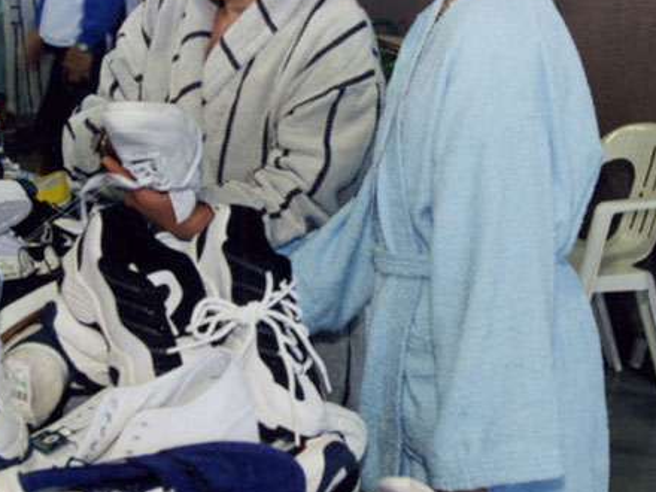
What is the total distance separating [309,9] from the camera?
1.97m

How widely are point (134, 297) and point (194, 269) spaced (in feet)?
0.24

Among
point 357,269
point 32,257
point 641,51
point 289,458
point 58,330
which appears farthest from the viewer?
point 641,51

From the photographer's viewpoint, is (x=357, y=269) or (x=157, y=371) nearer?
(x=157, y=371)

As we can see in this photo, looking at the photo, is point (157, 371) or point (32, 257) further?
point (32, 257)

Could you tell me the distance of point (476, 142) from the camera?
147 centimetres

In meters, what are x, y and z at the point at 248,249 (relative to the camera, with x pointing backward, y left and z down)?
(-1.49, 0.09, 0.00)

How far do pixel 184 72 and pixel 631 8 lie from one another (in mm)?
2156

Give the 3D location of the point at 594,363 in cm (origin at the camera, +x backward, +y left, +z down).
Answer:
(-168, -34, 15)

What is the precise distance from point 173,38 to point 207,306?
84 centimetres

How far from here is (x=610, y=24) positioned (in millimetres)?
3931

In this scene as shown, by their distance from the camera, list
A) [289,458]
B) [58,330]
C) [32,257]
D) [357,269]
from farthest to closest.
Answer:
[32,257] → [357,269] → [58,330] → [289,458]

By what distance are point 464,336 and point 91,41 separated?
3.84 meters

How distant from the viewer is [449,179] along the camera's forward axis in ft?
4.88

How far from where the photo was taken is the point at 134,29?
2.21m

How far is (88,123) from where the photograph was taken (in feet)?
6.50

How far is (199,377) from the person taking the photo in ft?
4.31

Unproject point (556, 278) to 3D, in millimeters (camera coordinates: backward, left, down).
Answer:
(-1578, -280, 39)

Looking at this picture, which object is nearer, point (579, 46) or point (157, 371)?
point (157, 371)

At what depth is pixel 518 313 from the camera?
1467 millimetres

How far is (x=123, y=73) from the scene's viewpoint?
2.21 metres

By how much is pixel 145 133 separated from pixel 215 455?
467 mm

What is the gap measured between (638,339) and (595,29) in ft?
3.35
